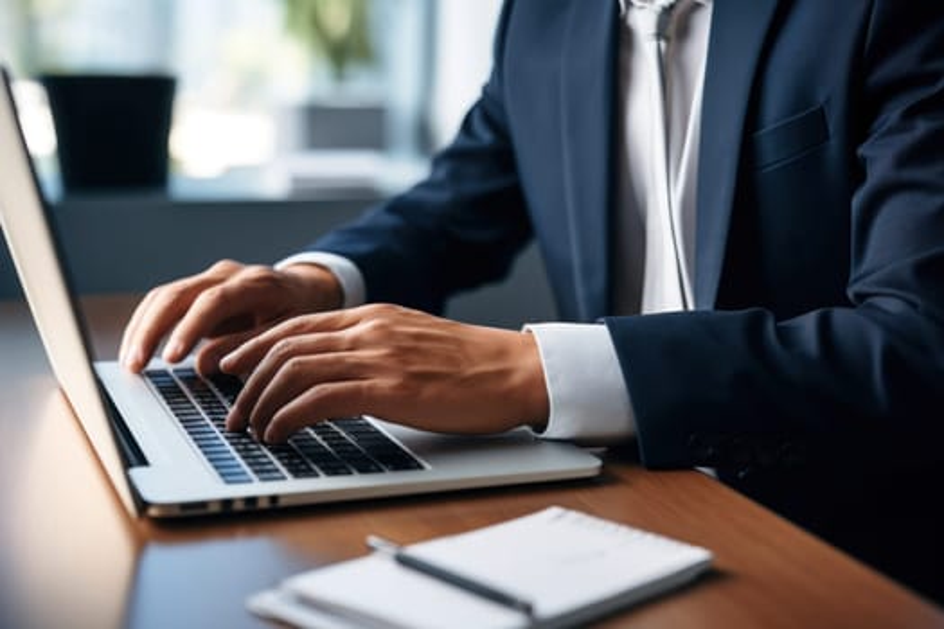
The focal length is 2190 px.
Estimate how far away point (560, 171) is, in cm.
178.8
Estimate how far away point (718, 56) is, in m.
1.57
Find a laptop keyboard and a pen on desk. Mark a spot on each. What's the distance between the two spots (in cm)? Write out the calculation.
Laptop keyboard: pixel (274, 459), depth ≈ 125.5 cm
Pen on desk: pixel (448, 575), depth ≈ 105.8 cm
Offset across the image ≈ 11.1 cm
Depth offset = 125.5 - 105.8 = 19.7 cm
Distance = sqrt(offset across the image^2 + depth offset^2) = sqrt(11.1^2 + 19.7^2) = 22.6 cm
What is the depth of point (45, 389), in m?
1.48
